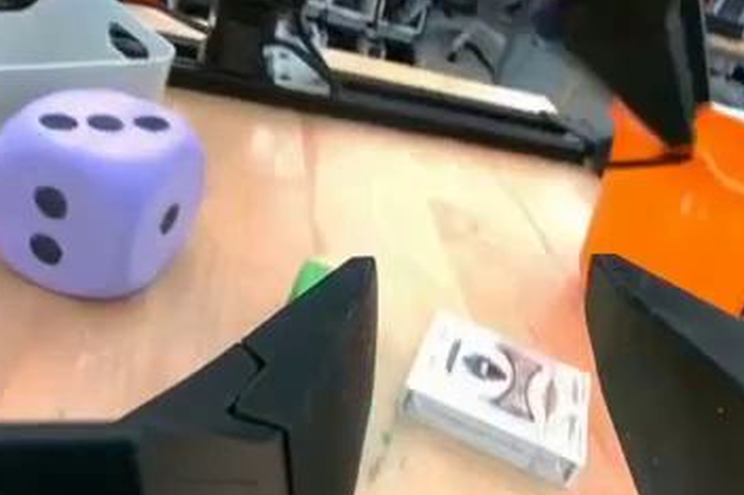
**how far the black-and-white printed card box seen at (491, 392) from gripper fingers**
0.249 m

